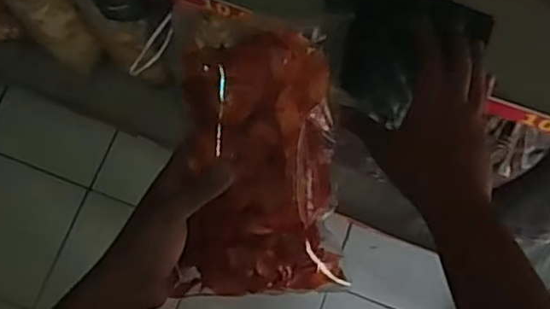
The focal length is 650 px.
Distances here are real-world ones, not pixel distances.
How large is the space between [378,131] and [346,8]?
154 mm

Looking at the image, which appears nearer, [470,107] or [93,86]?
[470,107]

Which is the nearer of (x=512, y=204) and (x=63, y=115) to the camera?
(x=512, y=204)

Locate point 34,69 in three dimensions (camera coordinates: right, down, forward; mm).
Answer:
(-547, -193, 1477)

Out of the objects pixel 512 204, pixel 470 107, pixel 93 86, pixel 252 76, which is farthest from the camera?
pixel 93 86

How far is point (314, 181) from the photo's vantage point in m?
0.491

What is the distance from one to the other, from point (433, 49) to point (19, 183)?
3.995 ft

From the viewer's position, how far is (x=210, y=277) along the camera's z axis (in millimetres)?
493

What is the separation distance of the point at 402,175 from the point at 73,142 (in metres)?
1.137

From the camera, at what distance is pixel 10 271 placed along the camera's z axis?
1489 mm

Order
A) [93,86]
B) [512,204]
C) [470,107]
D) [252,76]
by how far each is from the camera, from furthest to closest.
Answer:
[93,86] → [512,204] → [470,107] → [252,76]

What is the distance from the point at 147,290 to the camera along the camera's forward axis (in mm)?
467

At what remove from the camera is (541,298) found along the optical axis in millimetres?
475

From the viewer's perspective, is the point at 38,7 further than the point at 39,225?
No

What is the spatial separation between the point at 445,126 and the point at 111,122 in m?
1.099

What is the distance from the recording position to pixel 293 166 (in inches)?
18.88

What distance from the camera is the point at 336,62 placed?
65.1 cm

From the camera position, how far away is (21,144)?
1535 millimetres

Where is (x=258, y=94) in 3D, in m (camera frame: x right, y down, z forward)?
(-0.012, -0.043, 0.462)

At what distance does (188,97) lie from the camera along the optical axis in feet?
1.593

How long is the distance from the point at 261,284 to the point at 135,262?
0.099m

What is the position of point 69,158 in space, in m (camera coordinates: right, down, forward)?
(-0.483, 0.009, 1.527)

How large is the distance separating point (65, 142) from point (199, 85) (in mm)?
1128
